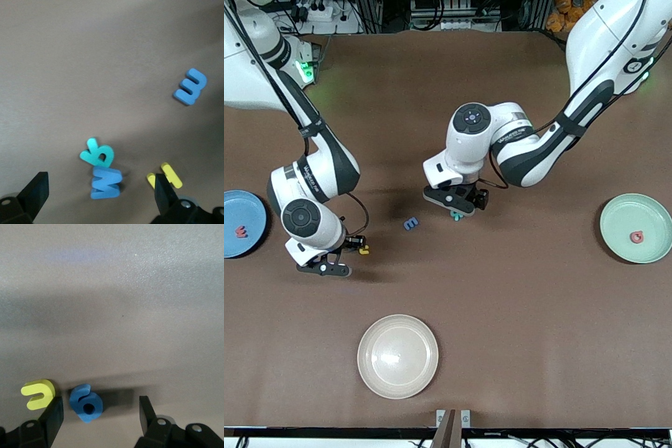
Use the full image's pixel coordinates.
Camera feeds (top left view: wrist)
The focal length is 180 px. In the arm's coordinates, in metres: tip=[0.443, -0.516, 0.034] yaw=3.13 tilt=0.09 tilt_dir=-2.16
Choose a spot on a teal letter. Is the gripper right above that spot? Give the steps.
Teal letter: pixel (97, 154)
Where the gripper would land: (102, 173)
Offset right in the image ≈ -0.005 m
Offset up in the image ≈ 0.019 m
Image right, in the arm's axes = (cos(yaw), sin(yaw)) = (cos(3.13), sin(3.13)) = (-1.000, 0.012)
Image up, in the arm's axes = (-sin(yaw), cos(yaw)) = (-0.012, -1.000)
Move = offset right × image right + offset up × image up = -0.005 × (-1.000, 0.012) + 0.019 × (-0.012, -1.000) = (0.005, -0.019) m
New position = tip + move = (0.443, -0.516) + (0.005, -0.019) = (0.448, -0.535) m
Distance to move = √(0.005² + (-0.019)²) = 0.01965 m
Lined up (within 0.02 m)? 0.01965 < 0.02, so yes
